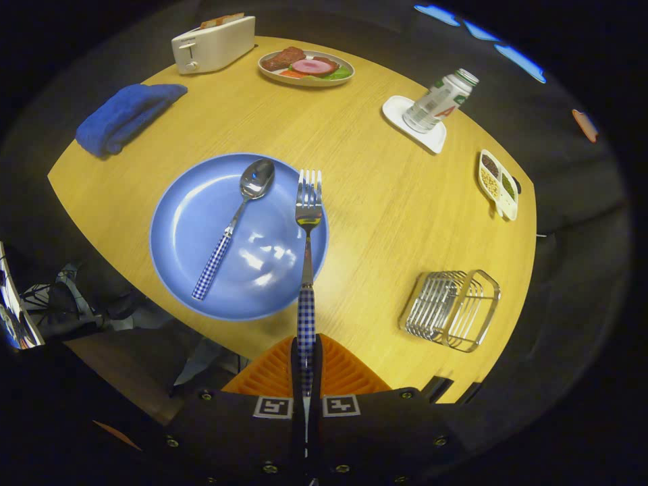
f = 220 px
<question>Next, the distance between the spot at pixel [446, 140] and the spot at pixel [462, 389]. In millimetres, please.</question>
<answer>around 600 millimetres</answer>
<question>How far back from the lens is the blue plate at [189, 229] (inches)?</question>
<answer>around 8.9 inches</answer>
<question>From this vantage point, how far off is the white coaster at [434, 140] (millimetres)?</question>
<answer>around 350 millimetres</answer>
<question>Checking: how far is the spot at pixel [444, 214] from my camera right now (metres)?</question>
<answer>around 0.327 metres</answer>
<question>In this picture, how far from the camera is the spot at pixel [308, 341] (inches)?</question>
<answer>around 4.9 inches</answer>
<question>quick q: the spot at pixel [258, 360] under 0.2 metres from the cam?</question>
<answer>yes</answer>
